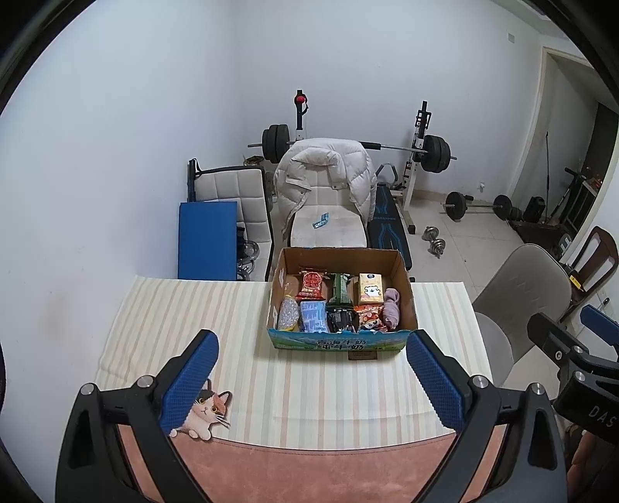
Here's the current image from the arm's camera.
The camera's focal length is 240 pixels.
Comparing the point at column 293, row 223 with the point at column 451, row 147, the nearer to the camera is the point at column 293, row 223.
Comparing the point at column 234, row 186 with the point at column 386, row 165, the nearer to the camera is the point at column 234, row 186.
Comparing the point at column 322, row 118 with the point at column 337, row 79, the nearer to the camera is the point at column 337, row 79.
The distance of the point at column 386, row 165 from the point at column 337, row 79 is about 2.8 feet.
